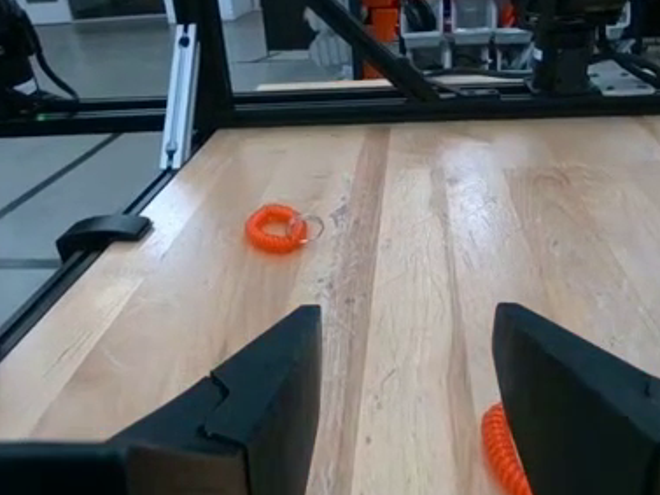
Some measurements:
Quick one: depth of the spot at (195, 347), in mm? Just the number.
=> 285
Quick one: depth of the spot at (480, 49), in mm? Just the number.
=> 2012
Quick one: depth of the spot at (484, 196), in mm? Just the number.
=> 407
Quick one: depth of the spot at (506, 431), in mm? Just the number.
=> 219
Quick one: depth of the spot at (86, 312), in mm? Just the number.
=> 321
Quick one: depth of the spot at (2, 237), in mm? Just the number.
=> 2036
